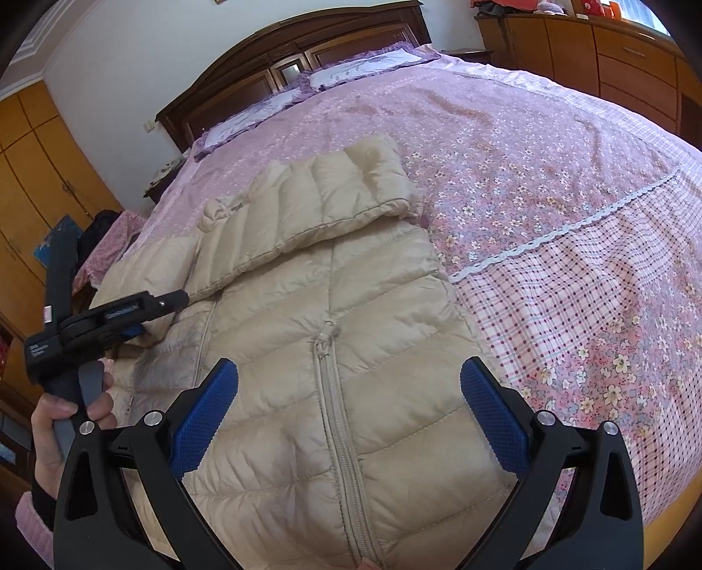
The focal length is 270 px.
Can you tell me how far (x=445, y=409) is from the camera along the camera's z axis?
0.372 feet

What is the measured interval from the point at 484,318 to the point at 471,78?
0.85m

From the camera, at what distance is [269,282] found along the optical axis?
22.7 cm

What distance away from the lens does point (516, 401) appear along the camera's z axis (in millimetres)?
70

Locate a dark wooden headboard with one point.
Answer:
[306, 48]

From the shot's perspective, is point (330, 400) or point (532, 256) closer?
point (330, 400)

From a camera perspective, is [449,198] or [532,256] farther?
[449,198]

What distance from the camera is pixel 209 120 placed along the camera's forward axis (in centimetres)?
143.8

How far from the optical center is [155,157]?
1567mm

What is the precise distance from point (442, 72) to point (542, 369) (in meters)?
1.08

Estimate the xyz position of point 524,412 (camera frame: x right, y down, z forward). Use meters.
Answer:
(0.054, 0.039, 0.064)

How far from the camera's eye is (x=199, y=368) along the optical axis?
198 millimetres

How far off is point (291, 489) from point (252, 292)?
16.6 centimetres

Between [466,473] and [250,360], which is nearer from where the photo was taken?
[466,473]

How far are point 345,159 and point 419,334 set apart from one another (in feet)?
0.76

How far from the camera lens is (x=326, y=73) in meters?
1.22

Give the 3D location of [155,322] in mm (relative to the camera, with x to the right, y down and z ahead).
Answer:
(-206, 38, 235)

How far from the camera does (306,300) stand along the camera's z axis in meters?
0.20
